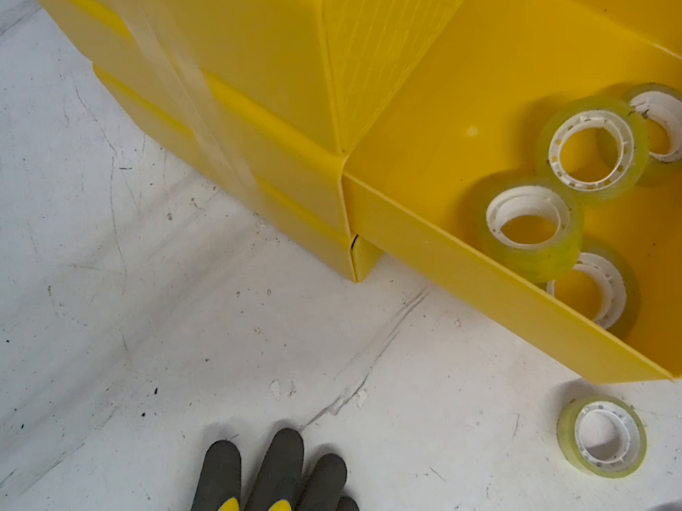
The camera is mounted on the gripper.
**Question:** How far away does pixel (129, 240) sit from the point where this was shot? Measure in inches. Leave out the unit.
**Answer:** 13.5

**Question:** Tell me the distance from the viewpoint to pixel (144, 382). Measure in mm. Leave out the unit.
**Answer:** 307

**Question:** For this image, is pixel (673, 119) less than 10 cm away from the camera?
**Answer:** no

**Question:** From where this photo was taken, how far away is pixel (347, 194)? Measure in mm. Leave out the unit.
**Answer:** 201

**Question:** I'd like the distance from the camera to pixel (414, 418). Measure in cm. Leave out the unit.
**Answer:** 28.5

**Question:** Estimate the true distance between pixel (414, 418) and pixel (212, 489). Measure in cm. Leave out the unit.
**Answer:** 12.3

